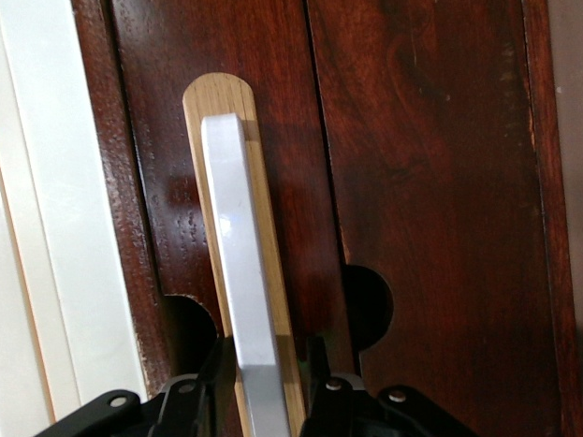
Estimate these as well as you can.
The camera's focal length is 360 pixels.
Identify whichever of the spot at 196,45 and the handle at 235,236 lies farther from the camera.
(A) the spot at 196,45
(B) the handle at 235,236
(A)
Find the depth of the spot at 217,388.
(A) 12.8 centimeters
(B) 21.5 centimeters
(A)
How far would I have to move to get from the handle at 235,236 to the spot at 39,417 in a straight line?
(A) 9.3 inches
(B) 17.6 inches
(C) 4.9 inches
(C)
